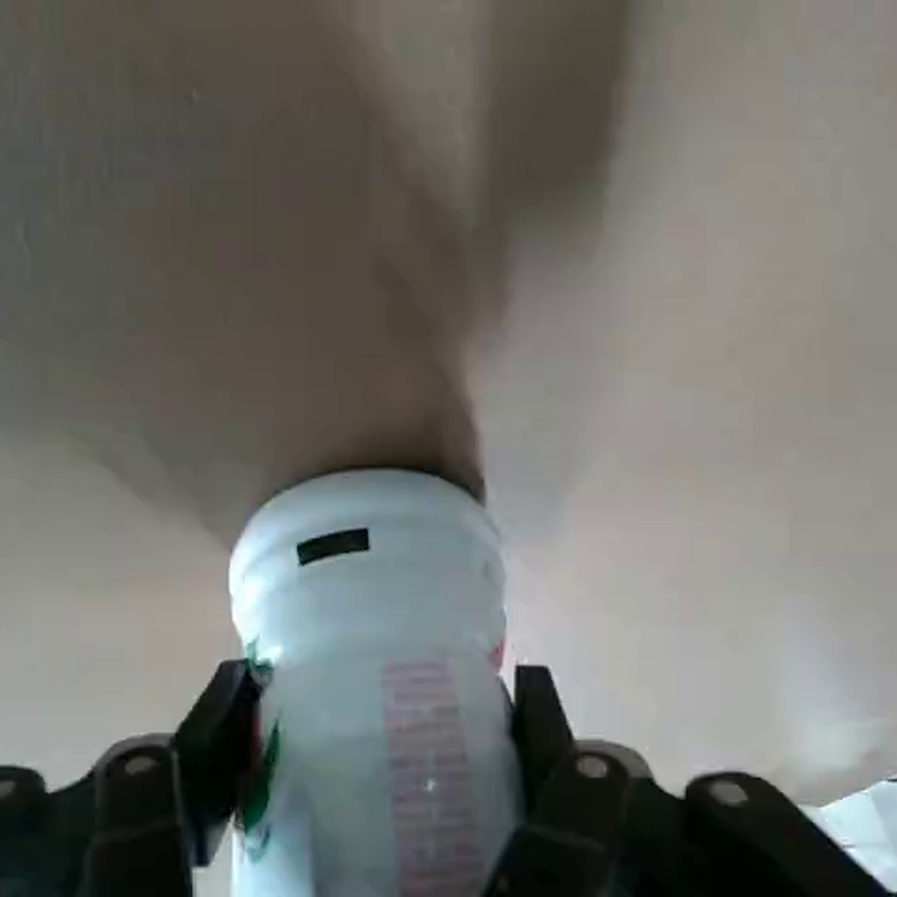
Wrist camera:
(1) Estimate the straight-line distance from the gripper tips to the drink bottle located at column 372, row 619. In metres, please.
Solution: 0.029
